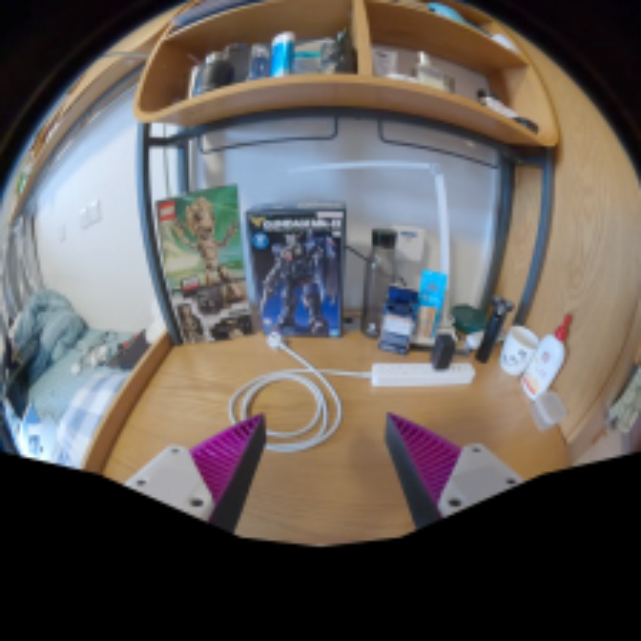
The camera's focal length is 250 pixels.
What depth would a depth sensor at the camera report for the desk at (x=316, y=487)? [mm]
About 298 mm.
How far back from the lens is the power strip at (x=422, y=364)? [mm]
Around 470 mm.
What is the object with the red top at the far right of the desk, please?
A white bottle
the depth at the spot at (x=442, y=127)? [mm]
Its depth is about 346 mm.
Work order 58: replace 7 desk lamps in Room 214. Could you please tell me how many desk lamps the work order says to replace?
The work order says to replace 7 desk lamps.
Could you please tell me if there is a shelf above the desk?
Yes, there is.
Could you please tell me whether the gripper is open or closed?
The gripper is open.
